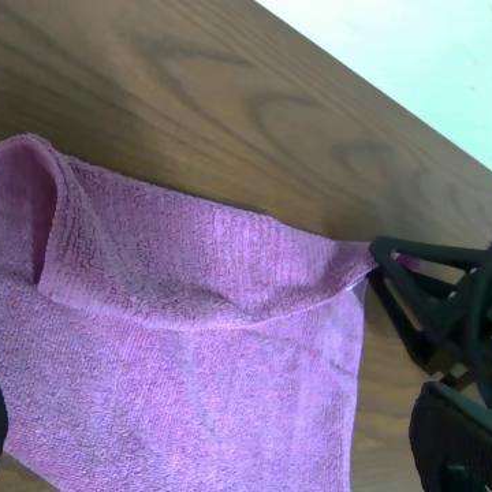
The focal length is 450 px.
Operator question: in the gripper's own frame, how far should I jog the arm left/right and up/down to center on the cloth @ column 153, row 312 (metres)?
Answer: left 0.03, down 0.06
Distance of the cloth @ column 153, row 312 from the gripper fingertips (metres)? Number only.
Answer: 0.13
